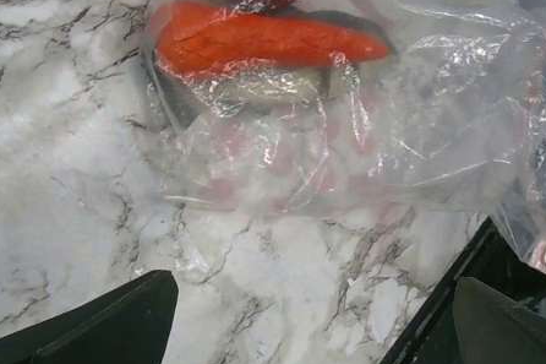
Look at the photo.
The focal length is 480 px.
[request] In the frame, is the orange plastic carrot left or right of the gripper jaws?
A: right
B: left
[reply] B: left
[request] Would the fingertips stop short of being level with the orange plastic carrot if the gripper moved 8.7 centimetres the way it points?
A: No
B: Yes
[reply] B: Yes
